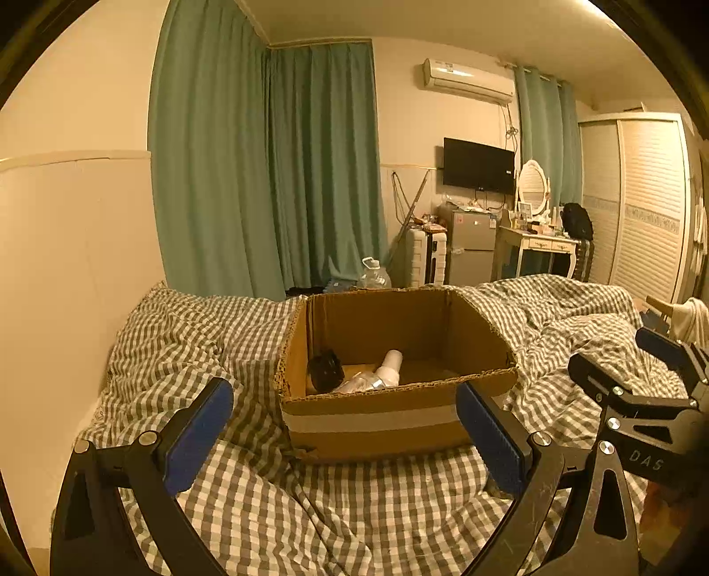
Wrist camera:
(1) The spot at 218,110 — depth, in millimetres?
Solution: The depth is 1085 mm.
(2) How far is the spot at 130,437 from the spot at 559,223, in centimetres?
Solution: My estimate is 312.3 cm.
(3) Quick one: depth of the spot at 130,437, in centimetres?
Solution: It's 23.7 cm away.
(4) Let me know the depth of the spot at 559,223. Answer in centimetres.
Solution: Somewhere near 197.9 cm.
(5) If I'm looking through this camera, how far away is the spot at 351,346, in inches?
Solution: Looks like 19.3 in.
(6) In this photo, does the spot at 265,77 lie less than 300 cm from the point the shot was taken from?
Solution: yes
